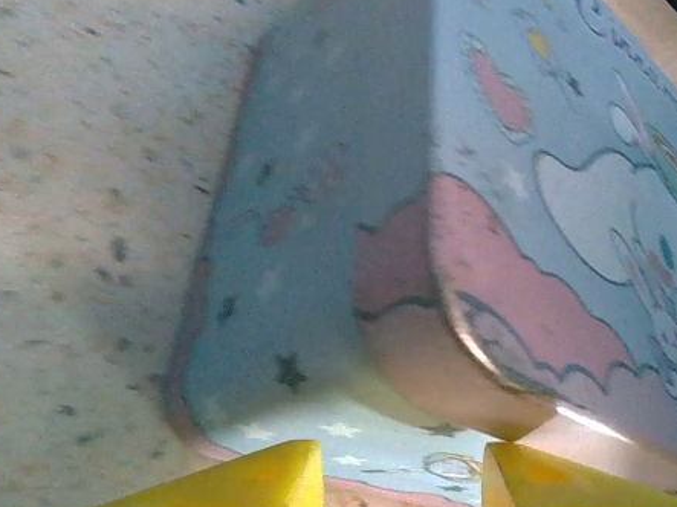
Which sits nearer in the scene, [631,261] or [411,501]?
[631,261]

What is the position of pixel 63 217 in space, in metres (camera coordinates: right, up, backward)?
(-0.054, 0.007, -0.122)

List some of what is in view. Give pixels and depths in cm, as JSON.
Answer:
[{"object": "tin", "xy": [366, 240], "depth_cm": 8.5}]

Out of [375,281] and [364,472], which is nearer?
[375,281]

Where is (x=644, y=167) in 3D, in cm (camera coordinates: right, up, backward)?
(7.2, 2.0, -13.3)

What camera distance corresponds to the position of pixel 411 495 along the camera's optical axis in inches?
5.66

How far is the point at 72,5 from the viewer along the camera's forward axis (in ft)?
0.46

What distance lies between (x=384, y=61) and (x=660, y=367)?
72 mm

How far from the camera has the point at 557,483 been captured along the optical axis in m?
0.07

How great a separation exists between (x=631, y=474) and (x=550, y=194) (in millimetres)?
51

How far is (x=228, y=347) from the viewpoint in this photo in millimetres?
109

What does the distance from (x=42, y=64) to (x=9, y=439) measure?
7.6 centimetres

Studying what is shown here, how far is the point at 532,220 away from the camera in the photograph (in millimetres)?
89

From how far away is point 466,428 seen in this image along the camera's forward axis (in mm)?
86

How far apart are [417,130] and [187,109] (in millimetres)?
84

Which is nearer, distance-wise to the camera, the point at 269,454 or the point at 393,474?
the point at 269,454

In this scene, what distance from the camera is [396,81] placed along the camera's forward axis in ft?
0.31

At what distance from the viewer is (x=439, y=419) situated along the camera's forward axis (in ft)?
0.28
